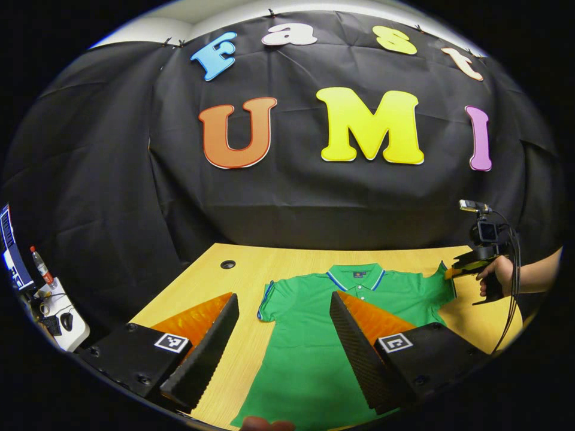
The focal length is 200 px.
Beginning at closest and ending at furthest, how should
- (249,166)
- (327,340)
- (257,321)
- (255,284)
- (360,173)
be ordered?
(327,340) → (257,321) → (255,284) → (360,173) → (249,166)

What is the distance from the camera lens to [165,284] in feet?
2.21

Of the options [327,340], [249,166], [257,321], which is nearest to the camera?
[327,340]

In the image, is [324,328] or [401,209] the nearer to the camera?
[324,328]

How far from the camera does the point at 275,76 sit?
0.51 metres

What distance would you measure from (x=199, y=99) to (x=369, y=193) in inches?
29.91

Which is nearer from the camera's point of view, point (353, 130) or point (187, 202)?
point (353, 130)

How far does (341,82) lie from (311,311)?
74.8cm

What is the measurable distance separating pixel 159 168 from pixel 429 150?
3.232 feet

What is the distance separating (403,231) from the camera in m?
0.57

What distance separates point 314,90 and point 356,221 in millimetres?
514

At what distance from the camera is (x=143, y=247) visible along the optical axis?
59.3cm

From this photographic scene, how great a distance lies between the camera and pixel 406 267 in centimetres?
48.9

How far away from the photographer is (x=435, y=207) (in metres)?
0.51

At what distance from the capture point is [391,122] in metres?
0.46

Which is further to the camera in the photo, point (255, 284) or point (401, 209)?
point (401, 209)

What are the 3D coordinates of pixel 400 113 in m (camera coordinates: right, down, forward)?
(0.354, -0.368, 0.443)

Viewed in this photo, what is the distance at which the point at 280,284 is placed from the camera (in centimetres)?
48.0

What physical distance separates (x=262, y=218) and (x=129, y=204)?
52.5cm

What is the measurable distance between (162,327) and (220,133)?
692 mm

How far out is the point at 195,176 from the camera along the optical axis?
2.148 ft

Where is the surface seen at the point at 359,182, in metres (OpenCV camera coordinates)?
(0.220, -0.117, 0.553)

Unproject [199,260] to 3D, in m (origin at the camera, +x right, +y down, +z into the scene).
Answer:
(-0.306, 0.178, 0.600)
